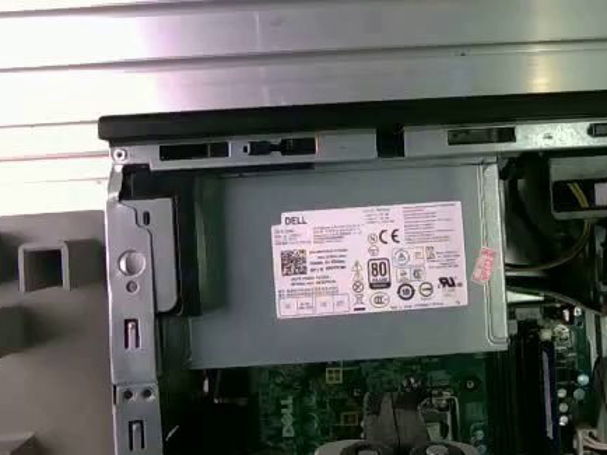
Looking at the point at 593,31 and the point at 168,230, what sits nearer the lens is the point at 168,230.
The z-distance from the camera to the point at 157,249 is 21.7 centimetres.
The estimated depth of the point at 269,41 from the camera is 38.0 centimetres.
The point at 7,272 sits 39.2 centimetres from the camera.
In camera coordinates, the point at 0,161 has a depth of 39.7 centimetres.
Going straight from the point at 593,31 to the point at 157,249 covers 32.9 centimetres.
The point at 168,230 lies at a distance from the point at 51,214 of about 20.9 centimetres.
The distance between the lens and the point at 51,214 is 38.9 centimetres.
